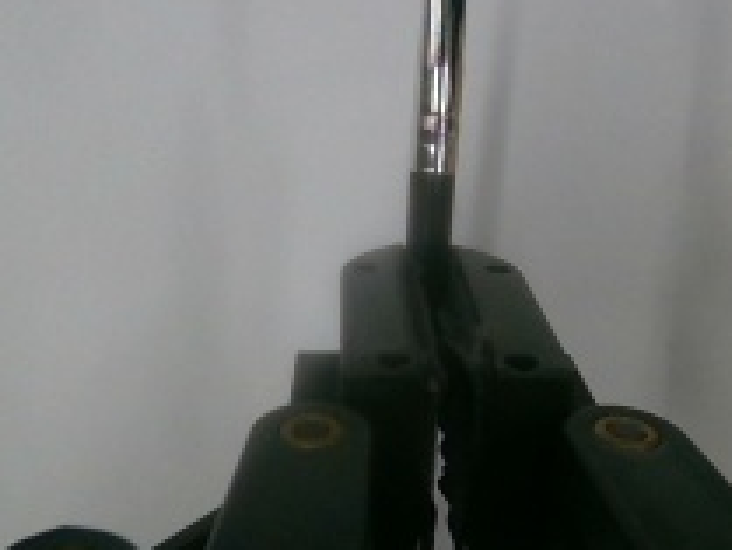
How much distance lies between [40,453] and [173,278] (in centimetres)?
4.6

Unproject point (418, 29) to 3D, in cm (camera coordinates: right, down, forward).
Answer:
(1.2, -5.6, 17.5)

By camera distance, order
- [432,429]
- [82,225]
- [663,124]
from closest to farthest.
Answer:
[432,429] → [82,225] → [663,124]

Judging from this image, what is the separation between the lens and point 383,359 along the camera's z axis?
0.081 meters

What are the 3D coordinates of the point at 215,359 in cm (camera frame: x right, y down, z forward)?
(-3.2, 1.8, 16.3)

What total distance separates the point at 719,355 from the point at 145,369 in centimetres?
13.2

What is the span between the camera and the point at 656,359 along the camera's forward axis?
7.04 inches

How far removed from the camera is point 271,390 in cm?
16.5

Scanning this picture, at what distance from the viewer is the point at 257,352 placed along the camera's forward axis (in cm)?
16.5

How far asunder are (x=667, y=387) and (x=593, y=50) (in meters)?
0.081

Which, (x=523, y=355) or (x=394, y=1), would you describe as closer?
(x=523, y=355)

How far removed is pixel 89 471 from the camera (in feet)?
0.518

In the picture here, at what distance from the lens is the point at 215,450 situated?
16.2cm

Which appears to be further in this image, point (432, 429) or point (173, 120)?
point (173, 120)

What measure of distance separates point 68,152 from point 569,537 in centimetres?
13.2

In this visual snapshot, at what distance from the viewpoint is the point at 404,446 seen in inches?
3.07

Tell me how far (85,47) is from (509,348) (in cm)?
12.6

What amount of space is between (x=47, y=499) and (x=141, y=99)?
87mm

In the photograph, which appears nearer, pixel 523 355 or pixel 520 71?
pixel 523 355

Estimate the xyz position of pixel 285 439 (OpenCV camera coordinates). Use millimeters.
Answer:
(-8, 15, 71)

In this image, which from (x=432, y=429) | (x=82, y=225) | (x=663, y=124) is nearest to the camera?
(x=432, y=429)

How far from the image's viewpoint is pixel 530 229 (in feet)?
0.578

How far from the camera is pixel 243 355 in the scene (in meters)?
0.164
